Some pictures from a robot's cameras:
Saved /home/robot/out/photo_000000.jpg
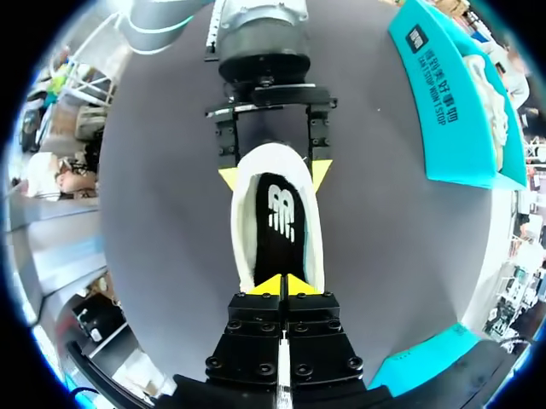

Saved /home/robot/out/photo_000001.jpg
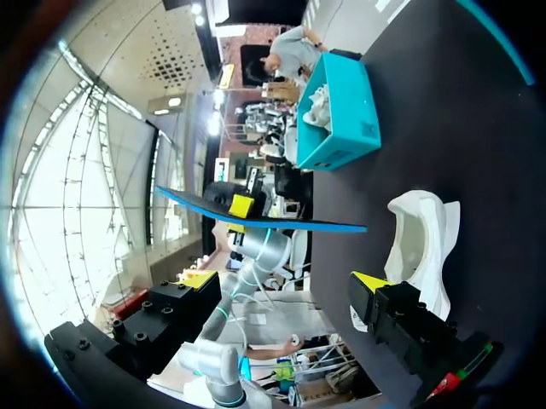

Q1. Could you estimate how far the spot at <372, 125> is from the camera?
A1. 38.0 cm

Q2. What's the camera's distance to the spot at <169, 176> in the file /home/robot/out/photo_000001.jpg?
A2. 560.4 cm

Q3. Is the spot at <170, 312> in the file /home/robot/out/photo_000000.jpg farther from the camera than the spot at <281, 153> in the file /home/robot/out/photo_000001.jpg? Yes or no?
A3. no

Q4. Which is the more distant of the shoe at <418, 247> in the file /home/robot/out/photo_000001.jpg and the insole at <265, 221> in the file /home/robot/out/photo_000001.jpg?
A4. the shoe

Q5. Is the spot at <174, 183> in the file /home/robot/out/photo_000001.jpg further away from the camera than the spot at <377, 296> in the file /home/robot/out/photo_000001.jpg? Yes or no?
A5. yes

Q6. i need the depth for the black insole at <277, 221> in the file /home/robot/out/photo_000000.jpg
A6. 18.6 cm

